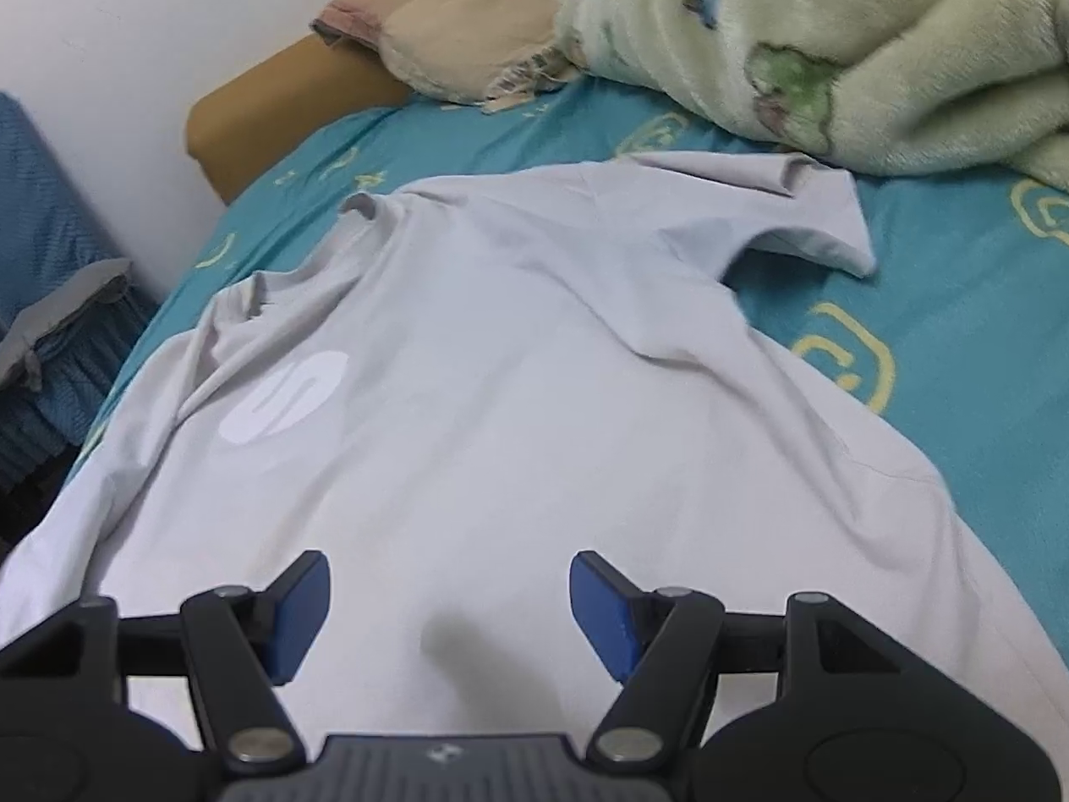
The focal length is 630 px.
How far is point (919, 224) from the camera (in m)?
0.264
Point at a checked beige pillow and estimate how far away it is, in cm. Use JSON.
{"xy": [463, 1], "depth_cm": 72.7}
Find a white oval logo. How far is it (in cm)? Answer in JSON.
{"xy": [286, 398], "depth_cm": 38.6}
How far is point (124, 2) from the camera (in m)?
0.905
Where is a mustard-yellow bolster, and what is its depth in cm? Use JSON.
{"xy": [286, 102], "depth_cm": 94.3}
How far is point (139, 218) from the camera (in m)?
1.201
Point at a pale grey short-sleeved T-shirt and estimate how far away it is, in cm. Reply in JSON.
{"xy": [506, 398], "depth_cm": 30.1}
